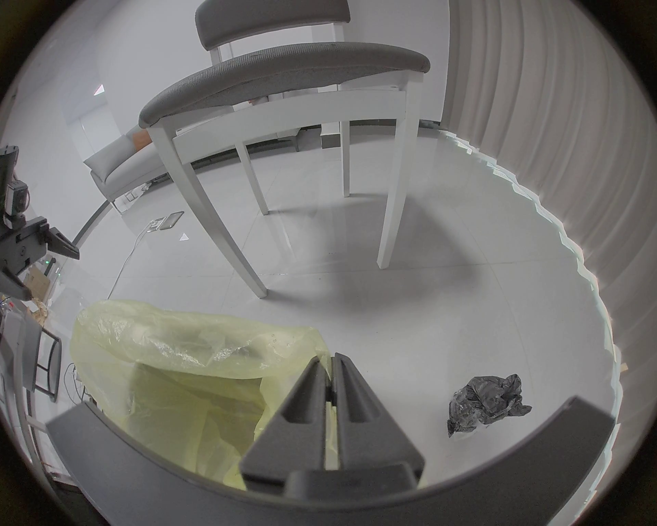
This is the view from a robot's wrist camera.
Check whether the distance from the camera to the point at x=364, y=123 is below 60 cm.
No.
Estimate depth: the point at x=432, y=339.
34 cm.
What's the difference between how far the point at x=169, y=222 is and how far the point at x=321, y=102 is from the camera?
59 cm.
